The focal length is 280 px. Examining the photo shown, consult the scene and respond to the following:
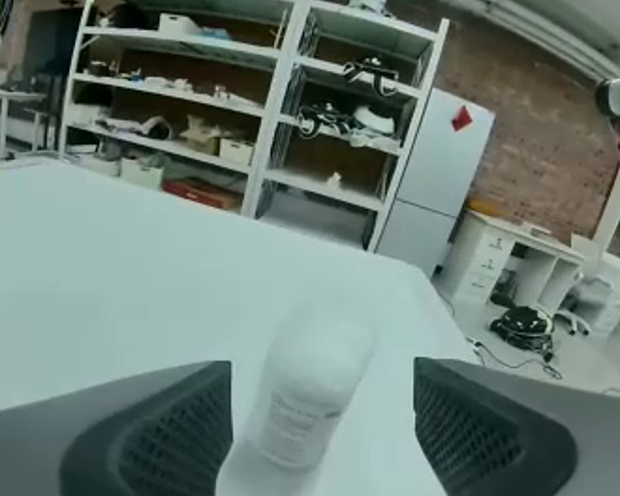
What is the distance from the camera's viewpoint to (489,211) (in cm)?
255.1

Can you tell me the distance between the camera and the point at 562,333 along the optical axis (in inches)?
88.89

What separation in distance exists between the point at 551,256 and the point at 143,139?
12.750ft

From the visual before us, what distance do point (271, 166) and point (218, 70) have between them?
1.128m

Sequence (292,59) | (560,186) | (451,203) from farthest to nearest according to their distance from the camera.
(560,186) > (451,203) > (292,59)

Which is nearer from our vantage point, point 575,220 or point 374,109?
point 374,109

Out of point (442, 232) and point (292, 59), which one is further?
point (442, 232)

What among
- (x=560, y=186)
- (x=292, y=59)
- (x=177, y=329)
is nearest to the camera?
(x=177, y=329)

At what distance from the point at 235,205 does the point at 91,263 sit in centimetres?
222.8

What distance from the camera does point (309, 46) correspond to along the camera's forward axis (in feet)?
7.192

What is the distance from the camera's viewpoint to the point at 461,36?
6.918ft

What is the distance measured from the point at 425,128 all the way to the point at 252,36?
1852mm

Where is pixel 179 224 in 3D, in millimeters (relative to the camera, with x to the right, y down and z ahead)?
(-199, -34, 416)

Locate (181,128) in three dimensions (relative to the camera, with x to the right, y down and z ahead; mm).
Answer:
(-1318, -1186, 2621)

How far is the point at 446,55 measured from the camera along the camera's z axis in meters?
2.200

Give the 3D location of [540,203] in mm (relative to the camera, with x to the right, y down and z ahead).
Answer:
(2549, -450, 2587)

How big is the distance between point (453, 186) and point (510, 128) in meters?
1.225

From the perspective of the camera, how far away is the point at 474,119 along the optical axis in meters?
1.818

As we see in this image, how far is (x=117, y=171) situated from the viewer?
2.388 m

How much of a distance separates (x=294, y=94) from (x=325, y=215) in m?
1.205

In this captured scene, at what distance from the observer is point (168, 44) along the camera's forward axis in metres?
2.021

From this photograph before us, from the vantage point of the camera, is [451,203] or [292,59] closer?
[292,59]

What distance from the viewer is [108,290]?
10.05 inches
